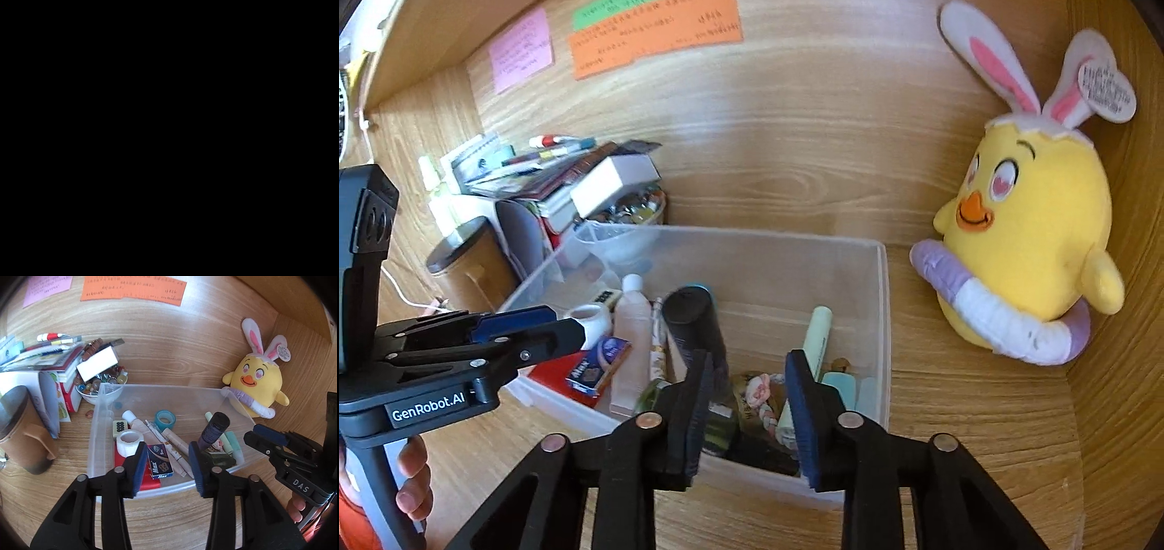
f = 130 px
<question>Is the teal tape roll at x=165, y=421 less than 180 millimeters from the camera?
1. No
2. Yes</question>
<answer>1</answer>
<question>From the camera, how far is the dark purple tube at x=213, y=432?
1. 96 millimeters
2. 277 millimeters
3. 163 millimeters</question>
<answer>3</answer>
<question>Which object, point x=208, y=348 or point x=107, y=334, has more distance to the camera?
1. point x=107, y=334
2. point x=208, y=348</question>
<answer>2</answer>
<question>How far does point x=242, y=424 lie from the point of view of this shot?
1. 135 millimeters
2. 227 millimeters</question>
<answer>2</answer>
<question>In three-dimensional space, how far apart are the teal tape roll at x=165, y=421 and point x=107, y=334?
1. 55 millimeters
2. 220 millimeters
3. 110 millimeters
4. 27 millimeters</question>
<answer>2</answer>
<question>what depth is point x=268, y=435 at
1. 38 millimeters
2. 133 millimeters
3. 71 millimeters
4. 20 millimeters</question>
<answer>2</answer>
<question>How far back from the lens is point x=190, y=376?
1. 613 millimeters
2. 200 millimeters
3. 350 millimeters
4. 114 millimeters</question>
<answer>3</answer>
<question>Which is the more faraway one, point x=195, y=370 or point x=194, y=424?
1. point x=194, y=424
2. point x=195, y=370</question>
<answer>2</answer>
